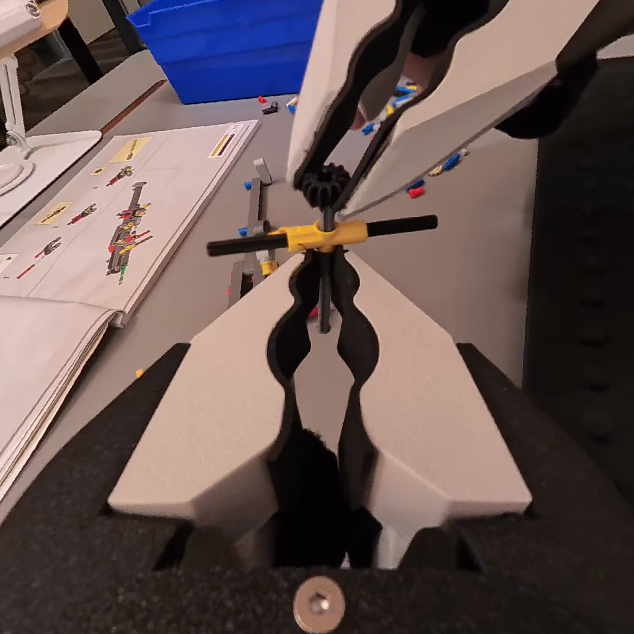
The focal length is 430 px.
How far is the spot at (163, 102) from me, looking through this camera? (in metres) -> 0.562
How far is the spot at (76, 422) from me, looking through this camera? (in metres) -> 0.250
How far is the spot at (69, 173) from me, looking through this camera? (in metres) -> 0.489
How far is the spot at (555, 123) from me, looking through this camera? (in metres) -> 0.140
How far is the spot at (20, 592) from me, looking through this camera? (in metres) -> 0.056
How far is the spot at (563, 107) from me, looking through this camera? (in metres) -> 0.135
